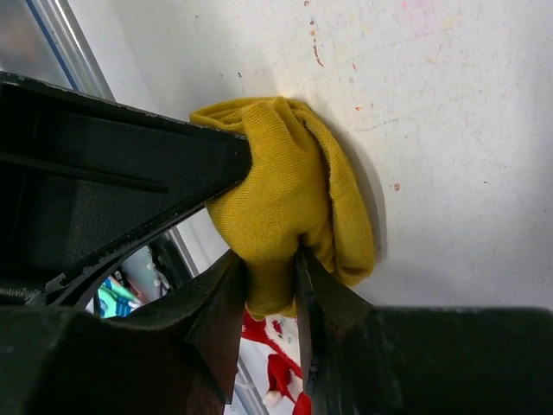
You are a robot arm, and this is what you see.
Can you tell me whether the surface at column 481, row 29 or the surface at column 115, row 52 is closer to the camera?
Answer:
the surface at column 481, row 29
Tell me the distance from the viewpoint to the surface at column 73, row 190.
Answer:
about 11.3cm
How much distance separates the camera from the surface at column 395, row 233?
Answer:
about 11.9cm
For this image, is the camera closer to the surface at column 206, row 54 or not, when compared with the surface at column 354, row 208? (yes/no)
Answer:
no
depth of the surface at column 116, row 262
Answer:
about 13.1cm
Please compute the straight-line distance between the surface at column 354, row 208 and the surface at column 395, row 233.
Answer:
about 1.8cm
